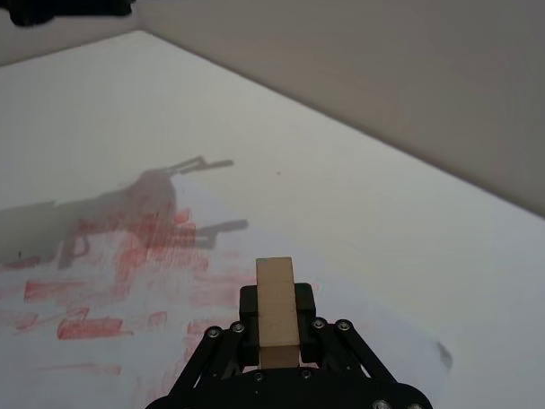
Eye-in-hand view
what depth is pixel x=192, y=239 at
267 mm.
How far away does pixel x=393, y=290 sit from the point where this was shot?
233 mm.
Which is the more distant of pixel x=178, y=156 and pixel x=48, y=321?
Pixel x=178, y=156.
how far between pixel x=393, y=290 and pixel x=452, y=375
57 mm.
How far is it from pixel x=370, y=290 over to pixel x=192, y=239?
133 mm.
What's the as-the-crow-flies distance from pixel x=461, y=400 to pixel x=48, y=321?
246 mm.
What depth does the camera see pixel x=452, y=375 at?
196 mm.
